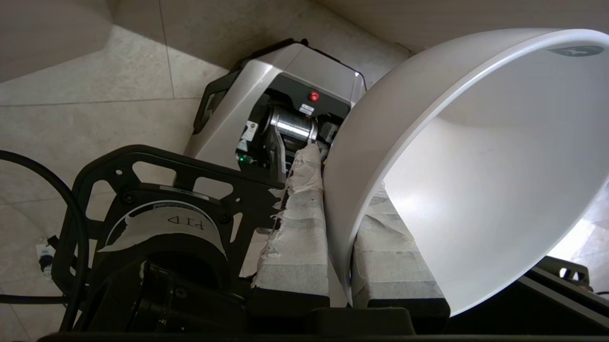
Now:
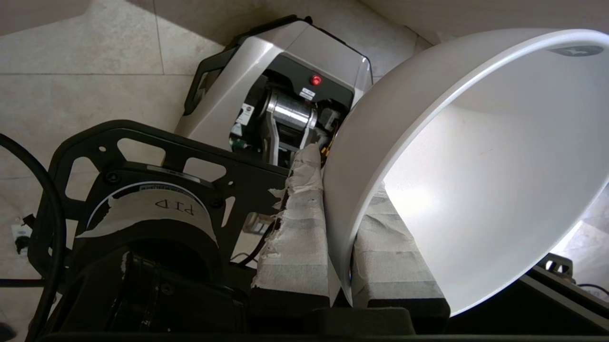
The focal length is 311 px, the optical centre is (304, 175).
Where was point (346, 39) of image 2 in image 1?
[341, 57]
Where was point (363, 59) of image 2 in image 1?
[357, 74]
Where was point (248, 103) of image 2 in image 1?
[252, 120]
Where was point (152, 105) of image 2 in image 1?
[164, 127]
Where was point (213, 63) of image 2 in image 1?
[219, 85]
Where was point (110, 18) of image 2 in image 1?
[125, 50]
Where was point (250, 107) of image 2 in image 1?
[254, 124]
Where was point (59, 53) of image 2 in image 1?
[81, 84]
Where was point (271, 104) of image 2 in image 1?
[273, 120]
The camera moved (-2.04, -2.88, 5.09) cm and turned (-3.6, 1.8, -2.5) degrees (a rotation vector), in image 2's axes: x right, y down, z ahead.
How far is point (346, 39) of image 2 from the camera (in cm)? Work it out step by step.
In image 1: (341, 57)
Lens distortion: small
With the camera's turn undone = (341, 57) rotated by (3.6, -1.8, 2.5) degrees = (338, 36)
Disparity in x = 338 - 346 = -8 px, too small to triangulate
Estimated depth ~ 107.8 cm
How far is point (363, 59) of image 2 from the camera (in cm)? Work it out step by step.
In image 1: (357, 74)
Lens distortion: small
With the camera's turn undone = (357, 74) rotated by (3.6, -1.8, 2.5) degrees = (353, 55)
Disparity in x = 353 - 363 = -10 px
Pixels from centre = 353 - 304 = 49 px
Depth = (focal length * move right - pixels from centre * move ahead) / disparity = (311 * (-2.04) - 49 * 5.09) / (-10) = (-634.44 - 249.41) / (-10) = -883.85 / (-10) = 88.4 cm
